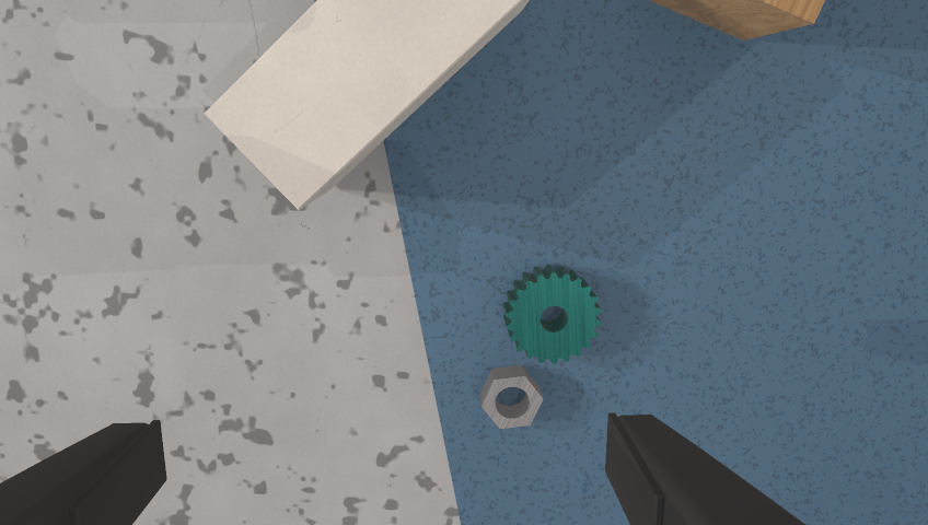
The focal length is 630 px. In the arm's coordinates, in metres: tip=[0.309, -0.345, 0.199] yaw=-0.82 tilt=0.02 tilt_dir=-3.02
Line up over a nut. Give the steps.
Nut: pixel (514, 411)
Where the gripper would land: (419, 277)
Error right in the picture ≈ 0.034 m
Error up in the picture ≈ -0.050 m
Picture right, in the arm's axes = (cos(yaw), sin(yaw)) = (cos(-0.82), sin(-0.82)) = (0.682, -0.731)
Picture up, in the arm's axes = (-sin(yaw), cos(yaw)) = (0.731, 0.682)
Move = error right × picture right + error up × picture up = 0.034 × (0.682, -0.731) + (-0.050) × (0.731, 0.682) = (-0.013, -0.059) m
Target = tip + move = (0.309, -0.345) + (-0.013, -0.059) = (0.296, -0.404) m
Distance to move = √((-0.013)² + (-0.059)²) = 0.060 m
Lined up before the move (within 0.02 m)? 0.060 ≥ 0.02, so no
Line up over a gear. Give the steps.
Gear: pixel (559, 329)
Where the gripper would land: (419, 277)
Error right in the picture ≈ 0.049 m
Error up in the picture ≈ -0.015 m
Picture right, in the arm's axes = (cos(yaw), sin(yaw)) = (cos(-0.82), sin(-0.82)) = (0.682, -0.731)
Picture up, in the arm's axes = (-sin(yaw), cos(yaw)) = (0.731, 0.682)
Move = error right × picture right + error up × picture up = 0.049 × (0.682, -0.731) + (-0.015) × (0.731, 0.682) = (0.022, -0.046) m
Target = tip + move = (0.309, -0.345) + (0.022, -0.046) = (0.331, -0.391) m
Distance to move = √(0.022² + (-0.046)²) = 0.051 m
Lined up before the move (within 0.02 m)? 0.051 ≥ 0.02, so no
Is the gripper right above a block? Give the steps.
Block: pixel (348, 83)
Where the gripper would land: (419, 277)
Error right in the picture ≈ -0.014 m
Error up in the picture ≈ 0.064 m
Picture right, in the arm's axes = (cos(yaw), sin(yaw)) = (cos(-0.82), sin(-0.82)) = (0.682, -0.731)
Picture up, in the arm's axes = (-sin(yaw), cos(yaw)) = (0.731, 0.682)
Move = error right × picture right + error up × picture up = -0.014 × (0.682, -0.731) + 0.064 × (0.731, 0.682) = (0.037, 0.054) m
Target = tip + move = (0.309, -0.345) + (0.037, 0.054) = (0.346, -0.291) m
Distance to move = √(0.037² + 0.054²) = 0.065 m
Lined up (within 0.02 m)? 0.065 ≥ 0.02, so no
